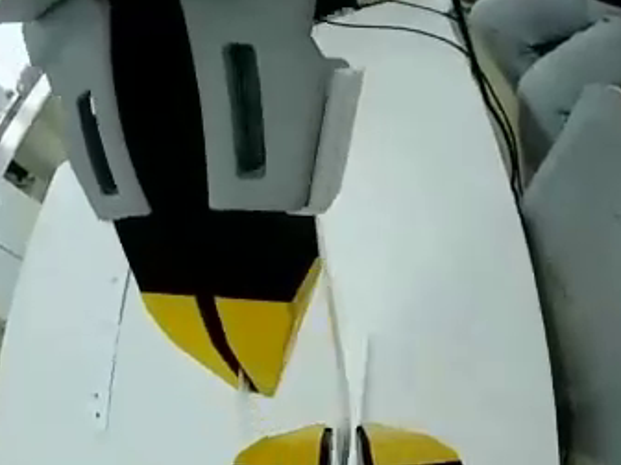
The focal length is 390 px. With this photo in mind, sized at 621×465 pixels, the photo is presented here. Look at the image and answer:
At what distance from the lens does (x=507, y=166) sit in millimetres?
393

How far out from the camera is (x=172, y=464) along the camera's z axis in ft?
1.310

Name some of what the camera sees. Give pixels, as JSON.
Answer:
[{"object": "clear plastic zip bag", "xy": [350, 353]}]

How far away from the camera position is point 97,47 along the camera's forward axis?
0.073m

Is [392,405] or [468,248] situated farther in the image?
[468,248]

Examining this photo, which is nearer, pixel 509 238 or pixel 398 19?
pixel 509 238

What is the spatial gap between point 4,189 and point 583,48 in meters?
2.856

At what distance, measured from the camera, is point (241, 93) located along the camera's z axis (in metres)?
0.072

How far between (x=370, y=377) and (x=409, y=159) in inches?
9.90

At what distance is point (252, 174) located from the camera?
3.09 inches

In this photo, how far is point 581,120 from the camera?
24.9 centimetres

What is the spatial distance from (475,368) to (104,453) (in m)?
0.524

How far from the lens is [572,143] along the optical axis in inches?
10.46

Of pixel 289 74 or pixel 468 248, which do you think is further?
pixel 468 248

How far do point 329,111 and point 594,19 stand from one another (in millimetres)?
976

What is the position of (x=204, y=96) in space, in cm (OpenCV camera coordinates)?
(-2.1, -2.6, 7.1)

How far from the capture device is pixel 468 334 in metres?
0.323

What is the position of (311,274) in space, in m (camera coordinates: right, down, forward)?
(0.000, 0.010, 0.094)
